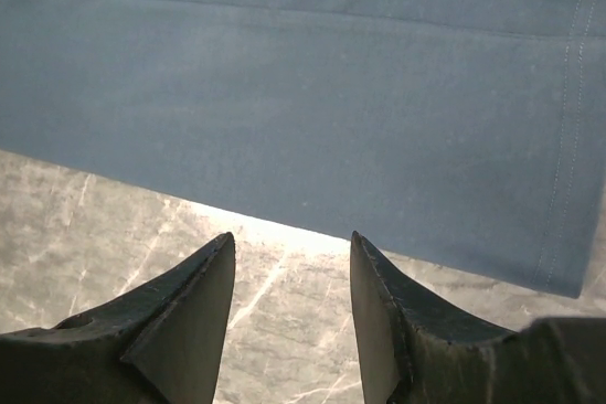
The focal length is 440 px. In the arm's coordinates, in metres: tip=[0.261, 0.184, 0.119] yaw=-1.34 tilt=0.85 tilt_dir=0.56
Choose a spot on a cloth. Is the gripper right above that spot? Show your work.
Cloth: at (418, 89)
Spot straight below the gripper: (363, 208)
Offset right in the picture ≈ 0.030 m
Offset up in the picture ≈ 0.066 m
Picture right, in the arm's axes = (cos(yaw), sin(yaw)) = (cos(-1.34), sin(-1.34)) = (0.229, -0.973)
Picture up, in the arm's axes = (-sin(yaw), cos(yaw)) = (0.973, 0.229)
Move = offset right × picture right + offset up × picture up = 0.030 × (0.229, -0.973) + 0.066 × (0.973, 0.229) = (0.071, -0.014) m
New position = tip + move = (0.261, 0.184) + (0.071, -0.014) = (0.332, 0.170) m
Distance to move = √(0.071² + (-0.014)²) = 0.072 m
Lined up (within 0.02 m)? 0.072 ≥ 0.02, so no
